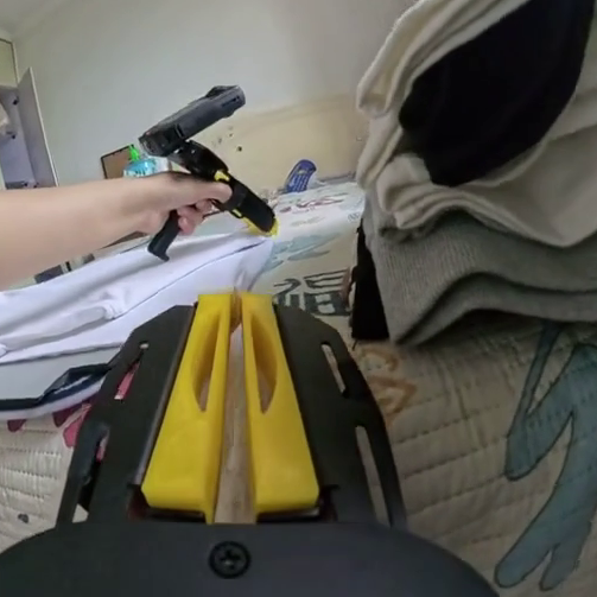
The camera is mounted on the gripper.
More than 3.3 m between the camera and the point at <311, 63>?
no
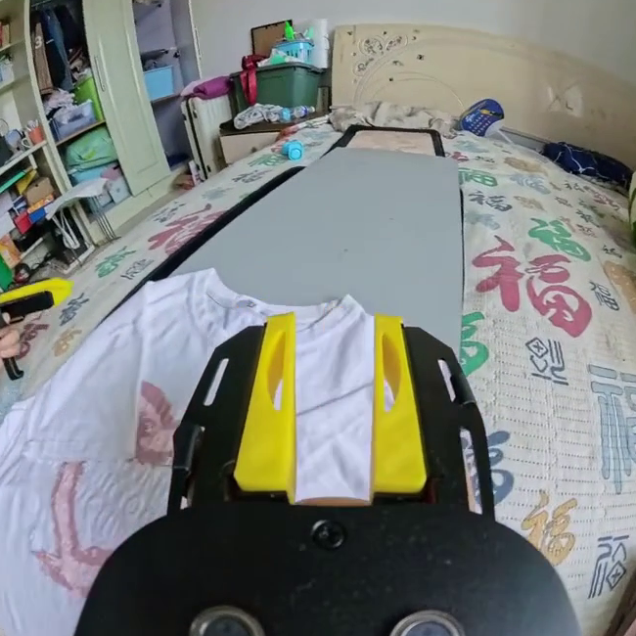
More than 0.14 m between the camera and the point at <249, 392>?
no
